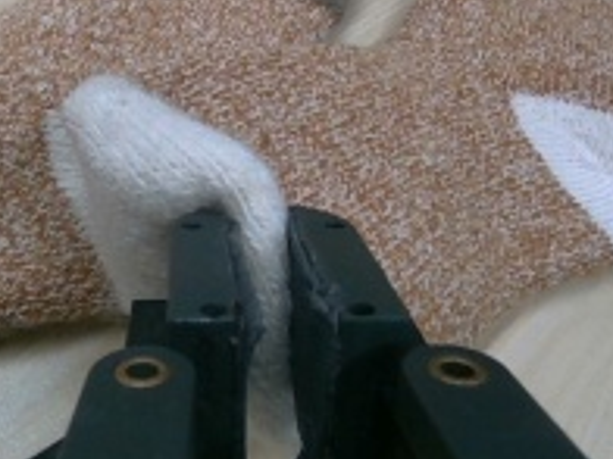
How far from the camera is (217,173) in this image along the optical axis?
0.369 feet

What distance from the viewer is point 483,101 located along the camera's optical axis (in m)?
0.215

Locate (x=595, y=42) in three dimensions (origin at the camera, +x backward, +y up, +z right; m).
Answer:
(-0.241, 0.063, 0.095)

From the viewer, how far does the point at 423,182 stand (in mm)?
192

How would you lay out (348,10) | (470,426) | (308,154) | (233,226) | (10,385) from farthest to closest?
(348,10) → (308,154) → (10,385) → (233,226) → (470,426)

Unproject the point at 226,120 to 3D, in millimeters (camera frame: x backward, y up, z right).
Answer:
(-179, 29, -22)

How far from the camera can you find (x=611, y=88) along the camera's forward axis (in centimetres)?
22.3

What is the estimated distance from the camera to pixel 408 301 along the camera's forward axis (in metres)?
0.174

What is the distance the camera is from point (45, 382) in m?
0.144

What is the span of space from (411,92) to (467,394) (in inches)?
5.89

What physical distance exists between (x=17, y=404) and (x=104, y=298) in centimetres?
3.0

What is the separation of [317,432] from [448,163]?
0.414 ft

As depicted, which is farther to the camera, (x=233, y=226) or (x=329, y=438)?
(x=233, y=226)

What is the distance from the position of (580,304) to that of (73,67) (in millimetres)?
156

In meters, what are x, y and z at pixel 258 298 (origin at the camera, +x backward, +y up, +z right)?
(-0.103, -0.010, -0.008)

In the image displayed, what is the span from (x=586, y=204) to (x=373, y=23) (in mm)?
95

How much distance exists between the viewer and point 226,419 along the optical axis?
0.257ft

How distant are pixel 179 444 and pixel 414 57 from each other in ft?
0.594

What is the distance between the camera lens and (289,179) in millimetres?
177

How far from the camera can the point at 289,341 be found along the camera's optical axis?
100 millimetres

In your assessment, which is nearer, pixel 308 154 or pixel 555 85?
pixel 308 154

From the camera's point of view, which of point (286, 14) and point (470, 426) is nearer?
point (470, 426)

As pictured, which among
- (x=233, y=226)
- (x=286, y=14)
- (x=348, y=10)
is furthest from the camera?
(x=348, y=10)
